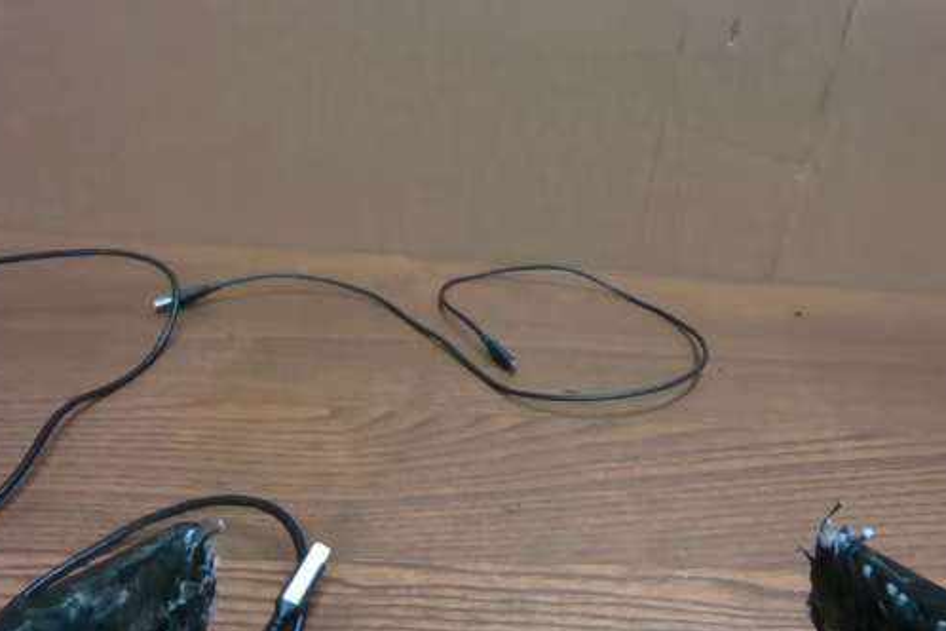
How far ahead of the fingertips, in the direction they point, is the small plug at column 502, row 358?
333 millimetres
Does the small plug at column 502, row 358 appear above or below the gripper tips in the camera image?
above
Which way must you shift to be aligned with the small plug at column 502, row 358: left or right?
left
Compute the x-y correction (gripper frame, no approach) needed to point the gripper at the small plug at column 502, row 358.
left: 15 millimetres / down: 138 millimetres
